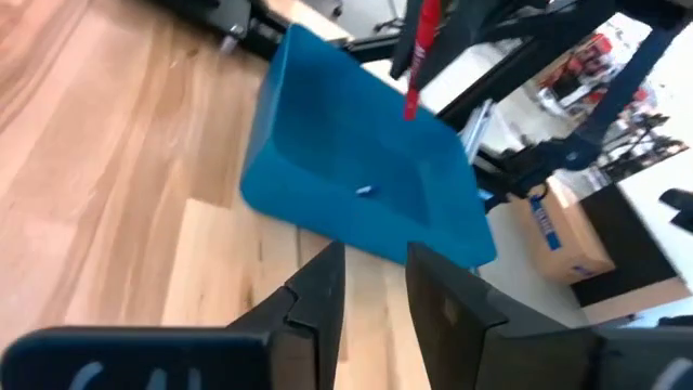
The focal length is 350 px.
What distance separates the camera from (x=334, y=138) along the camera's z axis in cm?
39.4

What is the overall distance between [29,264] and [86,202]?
4.4 cm

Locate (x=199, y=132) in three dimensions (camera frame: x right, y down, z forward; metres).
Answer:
(-0.121, -0.053, 0.282)

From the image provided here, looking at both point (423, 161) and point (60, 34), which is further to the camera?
point (423, 161)

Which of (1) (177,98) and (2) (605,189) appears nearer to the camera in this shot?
(1) (177,98)

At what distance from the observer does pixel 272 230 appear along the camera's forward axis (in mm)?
277

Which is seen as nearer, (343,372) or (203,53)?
(343,372)

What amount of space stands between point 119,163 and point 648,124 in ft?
14.794

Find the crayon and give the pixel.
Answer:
[421, 49]

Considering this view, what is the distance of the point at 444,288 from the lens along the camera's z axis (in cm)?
7.5

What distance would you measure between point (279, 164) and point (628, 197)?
3.309 meters

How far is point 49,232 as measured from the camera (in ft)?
0.608

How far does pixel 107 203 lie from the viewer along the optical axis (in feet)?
0.692

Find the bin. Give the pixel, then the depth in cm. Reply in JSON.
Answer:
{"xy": [324, 163], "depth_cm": 36.0}

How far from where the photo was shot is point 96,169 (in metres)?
0.217

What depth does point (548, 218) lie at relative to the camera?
282.8 cm

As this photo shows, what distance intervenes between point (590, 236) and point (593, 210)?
27.9 centimetres

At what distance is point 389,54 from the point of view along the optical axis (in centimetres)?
40.1

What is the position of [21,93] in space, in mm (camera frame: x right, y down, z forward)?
(-200, -64, 212)
